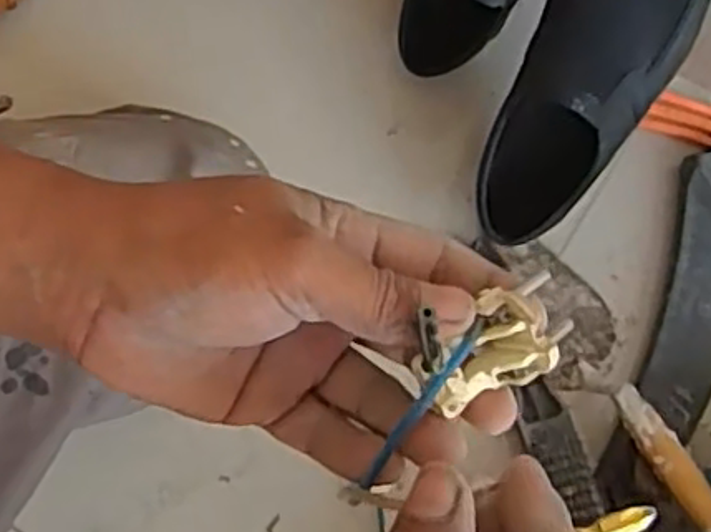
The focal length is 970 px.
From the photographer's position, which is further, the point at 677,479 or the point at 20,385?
the point at 677,479

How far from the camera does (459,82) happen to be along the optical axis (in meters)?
0.77

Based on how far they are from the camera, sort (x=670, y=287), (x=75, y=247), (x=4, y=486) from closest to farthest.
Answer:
(x=75, y=247)
(x=4, y=486)
(x=670, y=287)

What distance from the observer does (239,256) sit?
277mm

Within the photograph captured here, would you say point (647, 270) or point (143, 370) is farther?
point (647, 270)

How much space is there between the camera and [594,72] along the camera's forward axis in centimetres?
63.4

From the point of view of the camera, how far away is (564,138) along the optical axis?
0.65 metres

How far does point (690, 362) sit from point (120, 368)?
1.740 ft

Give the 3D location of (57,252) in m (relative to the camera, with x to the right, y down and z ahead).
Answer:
(-0.090, -0.004, 0.286)

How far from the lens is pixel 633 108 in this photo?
639 millimetres

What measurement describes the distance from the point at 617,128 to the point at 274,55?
0.32m

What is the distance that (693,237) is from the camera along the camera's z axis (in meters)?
0.75

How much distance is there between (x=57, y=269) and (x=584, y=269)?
54.7 cm

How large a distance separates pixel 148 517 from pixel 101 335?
1.456 ft

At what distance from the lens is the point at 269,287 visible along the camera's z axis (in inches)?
10.88

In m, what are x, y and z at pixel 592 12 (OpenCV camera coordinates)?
(0.149, -0.161, 0.621)

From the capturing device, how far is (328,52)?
814 mm

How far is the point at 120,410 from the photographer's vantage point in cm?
59.0

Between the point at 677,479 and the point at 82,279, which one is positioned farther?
the point at 677,479

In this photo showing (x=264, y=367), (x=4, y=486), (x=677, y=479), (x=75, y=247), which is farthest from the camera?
(x=677, y=479)

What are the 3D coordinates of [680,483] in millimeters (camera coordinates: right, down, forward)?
(209, 140, 653)

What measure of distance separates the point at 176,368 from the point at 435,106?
0.51 meters

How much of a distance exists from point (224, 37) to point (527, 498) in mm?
659
